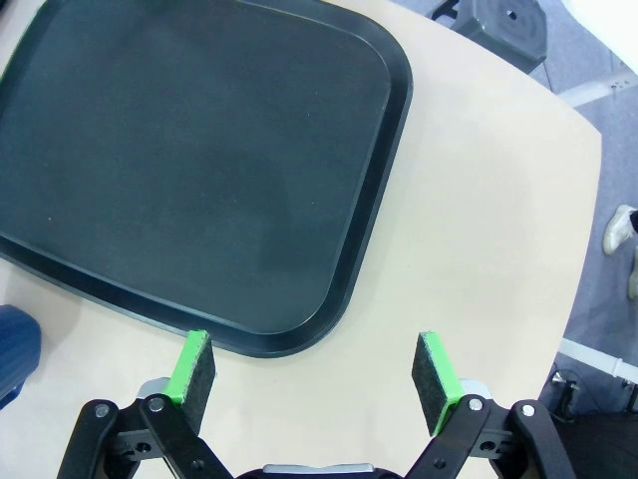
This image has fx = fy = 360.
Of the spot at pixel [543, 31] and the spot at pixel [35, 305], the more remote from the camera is the spot at pixel [543, 31].
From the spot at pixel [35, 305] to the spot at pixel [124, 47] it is 221 millimetres.
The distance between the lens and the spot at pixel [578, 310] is 1300 millimetres.
